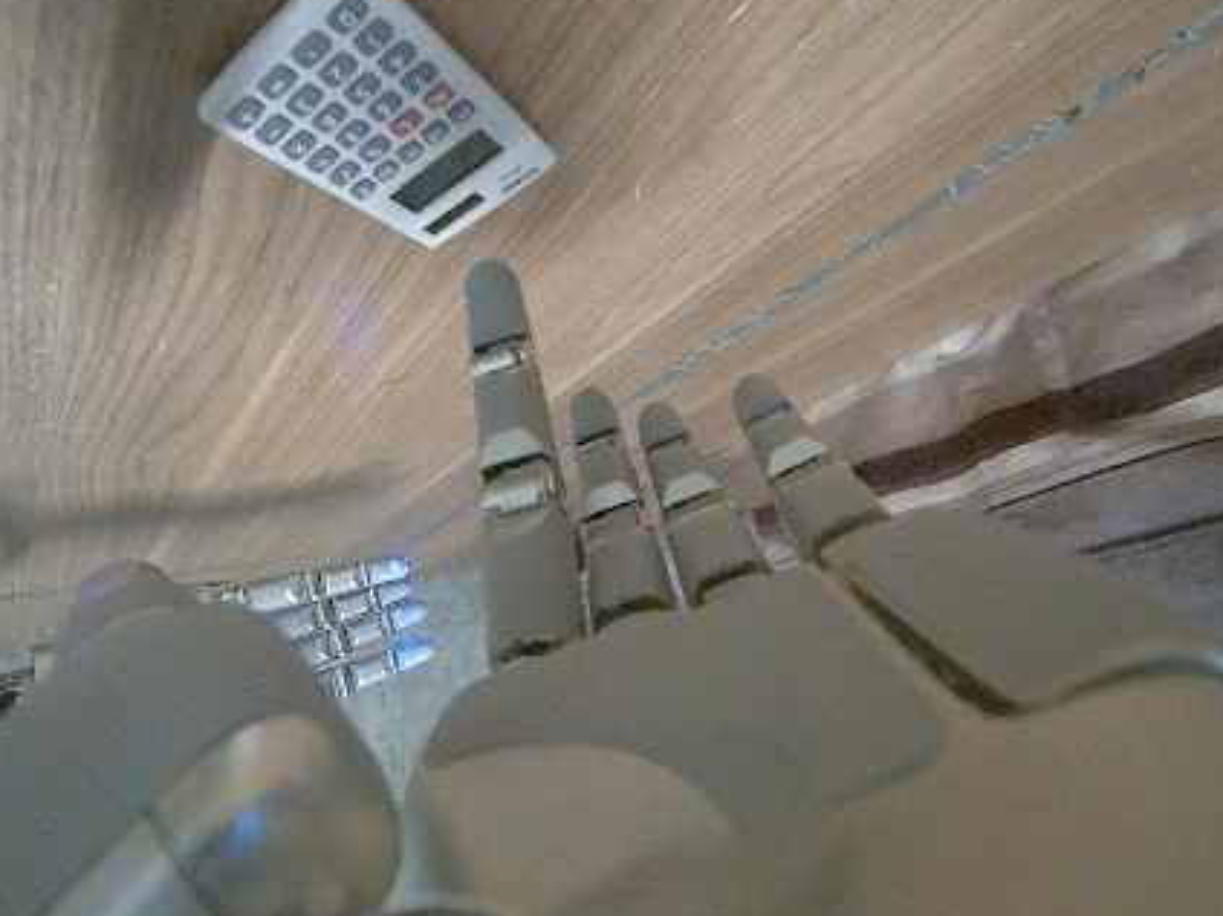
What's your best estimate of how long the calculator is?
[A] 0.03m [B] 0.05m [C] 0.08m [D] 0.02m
C
